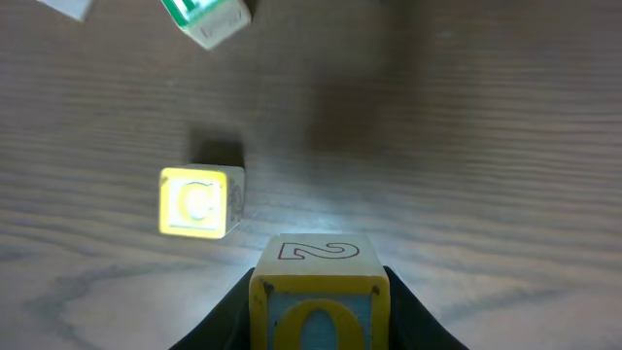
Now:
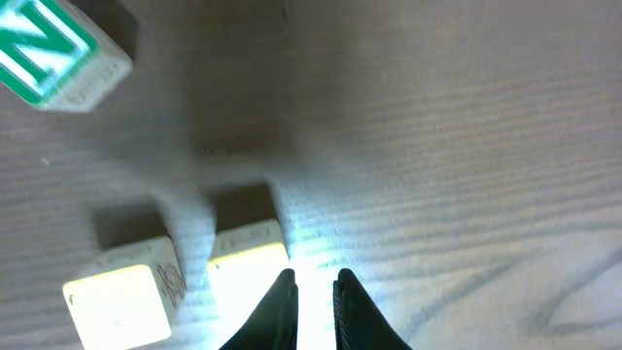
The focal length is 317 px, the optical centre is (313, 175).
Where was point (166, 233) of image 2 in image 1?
[242, 165]
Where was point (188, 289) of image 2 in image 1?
[243, 216]
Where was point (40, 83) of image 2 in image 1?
[189, 11]
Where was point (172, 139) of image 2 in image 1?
[265, 85]
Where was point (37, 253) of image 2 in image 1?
[144, 152]
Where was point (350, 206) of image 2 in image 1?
[402, 180]
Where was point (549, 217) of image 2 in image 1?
out of view
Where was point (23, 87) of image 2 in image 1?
[178, 13]
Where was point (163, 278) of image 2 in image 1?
[232, 193]
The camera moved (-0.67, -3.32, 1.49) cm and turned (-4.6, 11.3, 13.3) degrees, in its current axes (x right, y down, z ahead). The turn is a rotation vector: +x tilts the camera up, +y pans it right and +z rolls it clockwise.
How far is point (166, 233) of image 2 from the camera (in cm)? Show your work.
Same point in image 1: (242, 165)
Lens distortion: small
With the camera's turn undone = (242, 165) rotated by (4.6, -11.3, -13.3) degrees = (169, 163)
Shift in y = 163 - 233 = -70 px
Pixels from centre = 163 - 175 = -12 px
Depth = (focal length · move down - pixels from centre · move ahead) / shift = (317 · (-3.32) - (-12) · 1.49) / (-70) = (-1052.44 - (-17.88)) / (-70) = -1034.56 / (-70) = 14.8 cm
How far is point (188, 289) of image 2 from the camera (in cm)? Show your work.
Same point in image 1: (243, 216)
Lens distortion: small
With the camera's turn undone = (243, 216) rotated by (4.6, -11.3, -13.3) degrees = (184, 215)
Shift in y = 215 - 289 = -74 px
Pixels from centre = 215 - 175 = 40 px
Depth = (focal length · move down - pixels from centre · move ahead) / shift = (317 · (-3.32) - 40 · 1.49) / (-74) = (-1052.44 - 59.6) / (-74) = -1112.04 / (-74) = 15.0 cm
